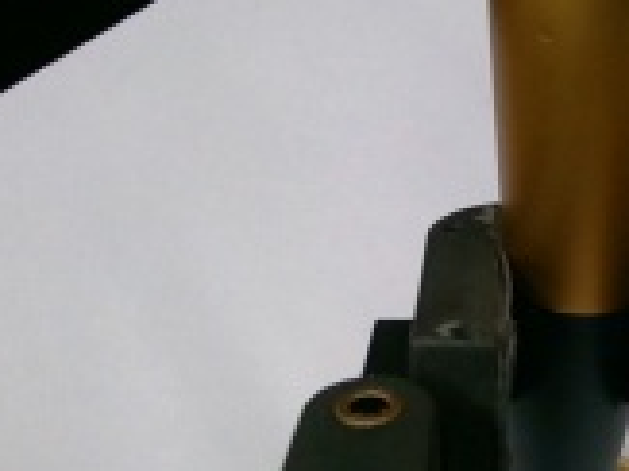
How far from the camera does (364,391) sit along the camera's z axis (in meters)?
0.07

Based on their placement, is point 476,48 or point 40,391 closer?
point 40,391

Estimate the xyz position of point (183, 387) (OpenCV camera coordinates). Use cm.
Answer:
(-4.5, 5.4, 31.4)

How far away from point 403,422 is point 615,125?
31 mm

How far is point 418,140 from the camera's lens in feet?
1.12

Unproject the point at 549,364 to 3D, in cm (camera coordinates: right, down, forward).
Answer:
(2.6, 1.5, 9.1)

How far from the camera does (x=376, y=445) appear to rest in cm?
6.5

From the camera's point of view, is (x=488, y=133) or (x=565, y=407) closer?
(x=565, y=407)

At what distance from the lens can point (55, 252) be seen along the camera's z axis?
14.55 inches

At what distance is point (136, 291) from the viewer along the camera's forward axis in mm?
344

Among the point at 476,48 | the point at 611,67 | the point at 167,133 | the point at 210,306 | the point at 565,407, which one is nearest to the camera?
the point at 611,67

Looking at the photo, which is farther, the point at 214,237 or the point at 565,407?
the point at 214,237

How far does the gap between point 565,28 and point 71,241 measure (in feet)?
1.07

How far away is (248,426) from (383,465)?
0.24 meters

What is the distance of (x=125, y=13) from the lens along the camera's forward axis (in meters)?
0.54

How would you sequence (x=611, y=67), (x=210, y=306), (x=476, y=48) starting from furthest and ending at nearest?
(x=476, y=48) > (x=210, y=306) > (x=611, y=67)

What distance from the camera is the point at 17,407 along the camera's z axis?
333 millimetres

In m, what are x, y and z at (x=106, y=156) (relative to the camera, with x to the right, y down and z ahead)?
(-0.088, -0.035, 0.391)

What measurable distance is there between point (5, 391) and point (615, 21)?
31.5 centimetres

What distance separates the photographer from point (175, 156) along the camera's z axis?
0.38 meters

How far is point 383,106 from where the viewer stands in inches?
14.04

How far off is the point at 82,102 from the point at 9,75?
140mm
